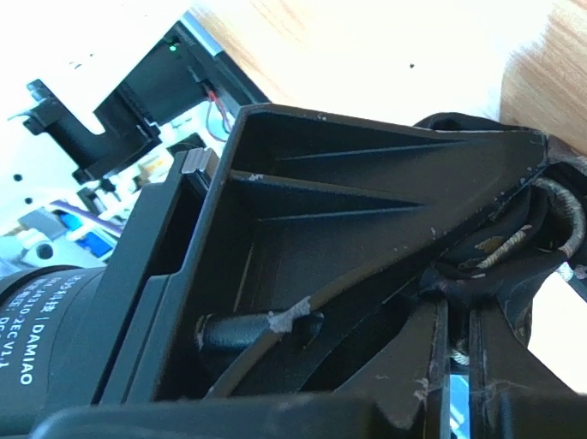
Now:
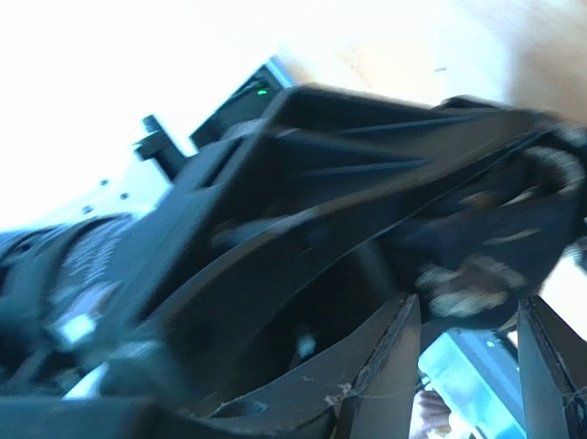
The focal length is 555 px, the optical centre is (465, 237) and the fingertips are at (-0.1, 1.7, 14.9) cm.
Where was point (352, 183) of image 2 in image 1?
[343, 229]
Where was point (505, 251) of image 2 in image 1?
[514, 301]
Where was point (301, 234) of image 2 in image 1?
[303, 328]
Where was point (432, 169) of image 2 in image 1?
[435, 222]
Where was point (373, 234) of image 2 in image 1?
[379, 303]
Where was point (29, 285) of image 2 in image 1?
out of view
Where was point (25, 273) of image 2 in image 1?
out of view
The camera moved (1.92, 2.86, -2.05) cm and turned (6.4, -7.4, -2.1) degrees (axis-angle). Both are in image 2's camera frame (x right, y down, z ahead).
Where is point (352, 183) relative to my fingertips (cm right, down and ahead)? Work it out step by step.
Match in image 1: (343, 229)
Lens distortion: small
Without the rotation = (343, 229) rotated by (-6.4, 7.4, 2.1) degrees = (415, 288)
Shift in y = 288 - 183 = 105 px
Pixels from centre = 288 - 237 = 51 px
Depth = (focal length × move down - pixels from centre × move ahead) / shift = (555 × 2.86 - 51 × (-2.05)) / 105 = (1587.3 - (-104.55)) / 105 = 1691.85 / 105 = 16.1 cm
Right of the camera = (x - centre x) × depth / focal length = (352 - 465) × 16.1 / 555 = -3.3 cm
Down from the camera = (y - centre y) × depth / focal length = (183 - 237) × 16.1 / 555 = -1.6 cm
From the fingertips = (right, down, depth) - fingertips = (-3.3, -1.6, 16.1) - (-0.1, 1.7, 14.9) = (-3.2, -3.3, 1.2) cm
Between the fingers? no
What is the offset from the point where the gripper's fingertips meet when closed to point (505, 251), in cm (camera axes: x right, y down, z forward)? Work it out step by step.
Match in image 1: (514, 301)
Lens distortion: small
Without the rotation = (514, 301) rotated by (-6.4, 7.4, 2.1) degrees = (586, 370)
Shift in y = 370 - 251 = 119 px
Pixels from centre = 370 - 237 = 133 px
Depth = (focal length × move down - pixels from centre × move ahead) / shift = (555 × 2.86 - 133 × (-2.05)) / 119 = (1587.3 - (-272.65)) / 119 = 1859.95 / 119 = 15.6 cm
Right of the camera = (x - centre x) × depth / focal length = (505 - 465) × 15.6 / 555 = 1.1 cm
Down from the camera = (y - centre y) × depth / focal length = (251 - 237) × 15.6 / 555 = 0.4 cm
From the fingertips = (right, down, depth) - fingertips = (1.1, 0.4, 15.6) - (-0.1, 1.7, 14.9) = (1.2, -1.3, 0.7) cm
Between the fingers? maybe
